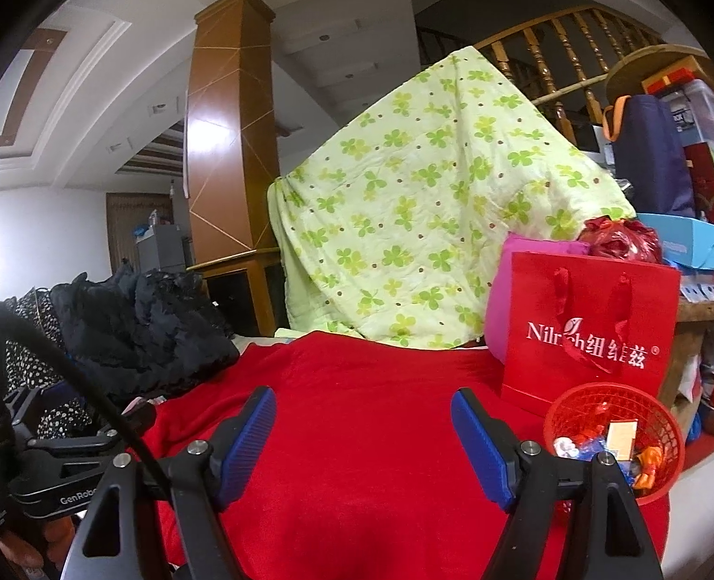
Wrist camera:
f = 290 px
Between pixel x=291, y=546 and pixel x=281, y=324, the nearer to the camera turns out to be pixel x=291, y=546.
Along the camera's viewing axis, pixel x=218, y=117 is 1126 millimetres out.
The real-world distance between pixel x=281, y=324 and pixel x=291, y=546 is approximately 1108 millimetres.
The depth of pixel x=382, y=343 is 1085 millimetres.
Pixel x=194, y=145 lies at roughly 1184 millimetres from the camera.
